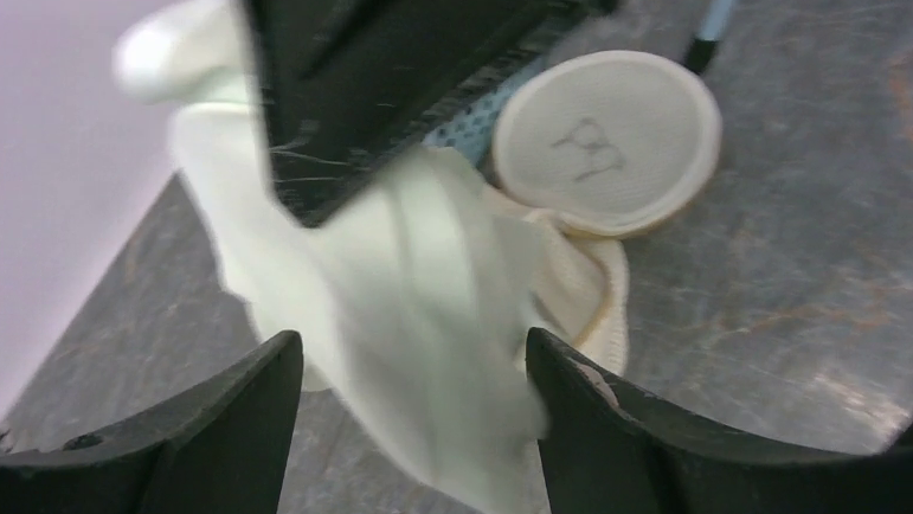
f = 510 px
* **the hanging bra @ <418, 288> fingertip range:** 3.5 centimetres
